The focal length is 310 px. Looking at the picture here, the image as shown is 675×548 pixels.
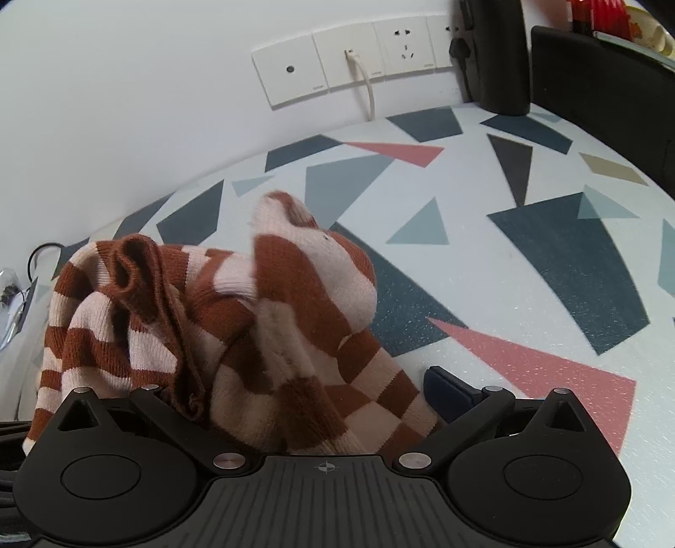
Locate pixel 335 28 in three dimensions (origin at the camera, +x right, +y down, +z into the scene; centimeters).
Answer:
(1.7, -36.3, 32.0)

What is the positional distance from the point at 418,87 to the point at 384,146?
0.17m

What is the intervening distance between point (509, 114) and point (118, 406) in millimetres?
519

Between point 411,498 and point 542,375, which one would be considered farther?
point 542,375

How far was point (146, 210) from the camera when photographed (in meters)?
0.44

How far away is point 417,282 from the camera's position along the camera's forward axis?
0.655 feet

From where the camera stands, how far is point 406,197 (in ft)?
0.88

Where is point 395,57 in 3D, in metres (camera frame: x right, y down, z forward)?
(0.105, -0.344, 0.358)

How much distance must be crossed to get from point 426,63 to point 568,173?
0.908 feet

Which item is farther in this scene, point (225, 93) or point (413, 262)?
point (225, 93)

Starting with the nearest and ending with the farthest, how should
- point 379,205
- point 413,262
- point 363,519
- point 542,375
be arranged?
point 363,519 < point 542,375 < point 413,262 < point 379,205

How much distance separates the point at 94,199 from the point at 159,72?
238 mm

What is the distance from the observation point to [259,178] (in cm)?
37.4

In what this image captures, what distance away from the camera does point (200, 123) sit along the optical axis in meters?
0.38

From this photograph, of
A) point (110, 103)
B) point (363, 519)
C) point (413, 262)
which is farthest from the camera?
point (110, 103)

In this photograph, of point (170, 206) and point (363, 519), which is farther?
point (170, 206)

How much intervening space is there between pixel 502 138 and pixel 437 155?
10.2 cm

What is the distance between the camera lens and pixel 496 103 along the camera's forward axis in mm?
347

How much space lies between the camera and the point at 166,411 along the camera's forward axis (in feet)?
0.24

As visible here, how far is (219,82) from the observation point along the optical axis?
0.35m

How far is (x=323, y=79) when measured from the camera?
1.223 ft

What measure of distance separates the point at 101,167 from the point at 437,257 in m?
0.49

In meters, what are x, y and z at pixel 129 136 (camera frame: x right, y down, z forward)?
(-0.290, -0.233, 0.364)
